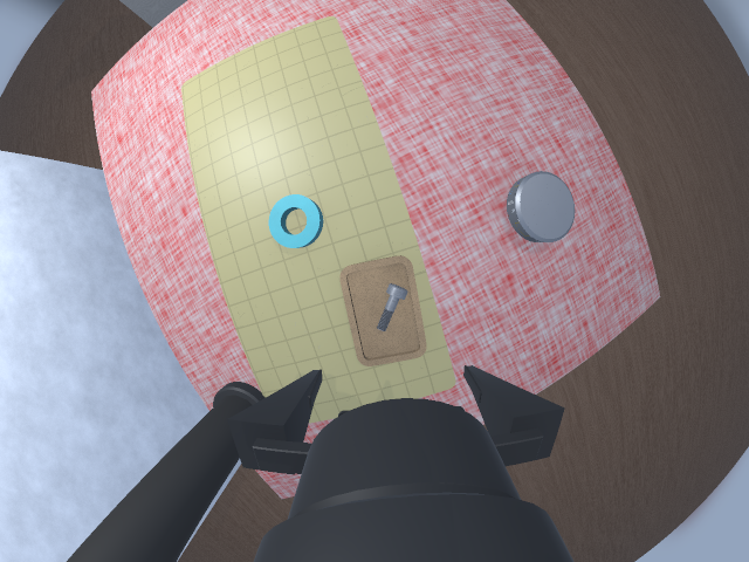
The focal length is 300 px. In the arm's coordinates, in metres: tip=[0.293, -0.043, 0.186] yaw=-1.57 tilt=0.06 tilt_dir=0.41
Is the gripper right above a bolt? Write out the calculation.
Bolt: pixel (391, 305)
Spot straight below the gripper: (390, 307)
Offset right in the picture ≈ 0.000 m
Offset up in the picture ≈ 0.002 m
Picture right, in the arm's axes = (cos(yaw), sin(yaw)) = (cos(-1.57), sin(-1.57)) = (0.001, -1.000)
Picture up, in the arm's axes = (-sin(yaw), cos(yaw)) = (1.000, 0.001)
Move = offset right · picture right + offset up · picture up = 0.000 · (0.001, -1.000) + 0.002 · (1.000, 0.001) = (0.002, 0.000) m
Target = tip + move = (0.293, -0.043) + (0.002, 0.000) = (0.295, -0.043) m
Distance to move = √(0.002² + 0.000²) = 0.002 m
Lined up (within 0.02 m)? 0.002 < 0.02, so yes
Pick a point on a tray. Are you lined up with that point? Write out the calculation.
Tray: pixel (370, 308)
Spot straight below the gripper: (390, 307)
Offset right in the picture ≈ -0.024 m
Offset up in the picture ≈ -0.005 m
Picture right, in the arm's axes = (cos(yaw), sin(yaw)) = (cos(-1.57), sin(-1.57)) = (0.001, -1.000)
Picture up, in the arm's axes = (-sin(yaw), cos(yaw)) = (1.000, 0.001)
Move = offset right · picture right + offset up · picture up = -0.024 · (0.001, -1.000) + (-0.005) · (1.000, 0.001) = (-0.005, 0.024) m
Target = tip + move = (0.293, -0.043) + (-0.005, 0.024) = (0.288, -0.019) m
Distance to move = √((-0.005)² + 0.024²) = 0.025 m
Lined up (within 0.02 m)? 0.025 ≥ 0.02, so no
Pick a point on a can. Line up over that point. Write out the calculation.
Can: pixel (541, 207)
Spot straight below the gripper: (390, 307)
Offset right in the picture ≈ 0.176 m
Offset up in the picture ≈ 0.111 m
Picture right, in the arm's axes = (cos(yaw), sin(yaw)) = (cos(-1.57), sin(-1.57)) = (0.001, -1.000)
Picture up, in the arm's axes = (-sin(yaw), cos(yaw)) = (1.000, 0.001)
Move = offset right · picture right + offset up · picture up = 0.176 · (0.001, -1.000) + 0.111 · (1.000, 0.001) = (0.111, -0.176) m
Target = tip + move = (0.293, -0.043) + (0.111, -0.176) = (0.404, -0.219) m
Distance to move = √(0.111² + (-0.176)²) = 0.208 m
Already lined up (within 0.02 m)? 0.208 ≥ 0.02, so no
